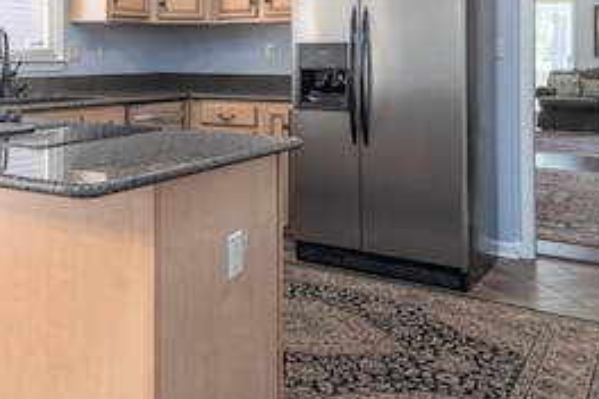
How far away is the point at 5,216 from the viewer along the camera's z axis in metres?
1.71

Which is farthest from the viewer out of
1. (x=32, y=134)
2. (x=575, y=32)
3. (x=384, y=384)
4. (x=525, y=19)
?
(x=575, y=32)

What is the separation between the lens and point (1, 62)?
153 inches

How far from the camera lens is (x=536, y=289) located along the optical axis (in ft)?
12.8

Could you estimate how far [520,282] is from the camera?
157 inches

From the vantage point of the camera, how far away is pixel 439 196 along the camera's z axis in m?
3.81

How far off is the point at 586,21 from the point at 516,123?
8339 millimetres

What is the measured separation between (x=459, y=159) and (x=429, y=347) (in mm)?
1081

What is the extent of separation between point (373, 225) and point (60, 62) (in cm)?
211

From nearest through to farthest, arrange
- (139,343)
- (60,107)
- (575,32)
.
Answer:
1. (139,343)
2. (60,107)
3. (575,32)

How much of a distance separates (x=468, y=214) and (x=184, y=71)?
2406mm

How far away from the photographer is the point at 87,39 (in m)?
4.57

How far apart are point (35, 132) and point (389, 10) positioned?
220cm

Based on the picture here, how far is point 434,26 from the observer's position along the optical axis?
3694mm

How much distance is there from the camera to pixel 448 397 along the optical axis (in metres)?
2.61

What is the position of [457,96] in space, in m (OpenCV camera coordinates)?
(0.74, -0.51, 3.70)

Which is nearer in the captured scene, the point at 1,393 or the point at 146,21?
the point at 1,393

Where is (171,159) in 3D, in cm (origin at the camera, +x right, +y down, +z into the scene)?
(-28, -9, 159)

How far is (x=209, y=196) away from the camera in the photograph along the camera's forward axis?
1.75 meters

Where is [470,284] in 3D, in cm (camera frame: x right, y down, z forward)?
(80, 39, 384)

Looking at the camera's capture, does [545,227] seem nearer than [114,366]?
No

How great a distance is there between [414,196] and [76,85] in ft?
7.11

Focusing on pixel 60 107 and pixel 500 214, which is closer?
pixel 60 107
